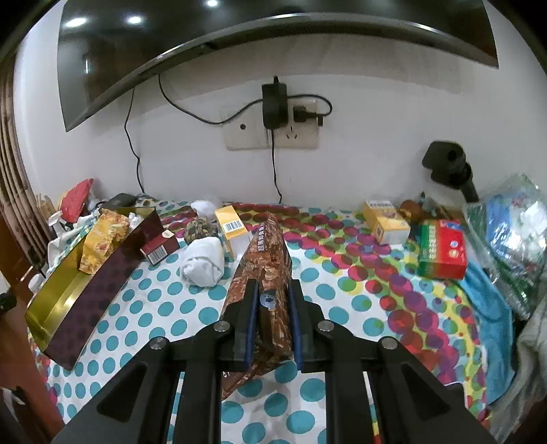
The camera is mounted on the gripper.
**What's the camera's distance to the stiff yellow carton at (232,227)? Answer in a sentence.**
The depth at the stiff yellow carton at (232,227) is 28.2 cm.

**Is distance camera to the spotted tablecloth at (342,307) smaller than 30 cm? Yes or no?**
yes

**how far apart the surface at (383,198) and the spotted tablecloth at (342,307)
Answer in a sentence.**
The surface at (383,198) and the spotted tablecloth at (342,307) are 23.2 cm apart.

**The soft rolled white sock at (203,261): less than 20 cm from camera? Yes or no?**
no

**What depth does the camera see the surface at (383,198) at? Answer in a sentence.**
Along the camera's viewing axis, the surface at (383,198) is 34.8 cm out.

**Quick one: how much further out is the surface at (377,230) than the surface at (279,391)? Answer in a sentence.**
Depth-wise, the surface at (377,230) exceeds the surface at (279,391) by 14.7 cm.

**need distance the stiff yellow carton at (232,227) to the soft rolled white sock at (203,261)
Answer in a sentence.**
The 3D distance between the stiff yellow carton at (232,227) and the soft rolled white sock at (203,261) comes to 6.2 cm.

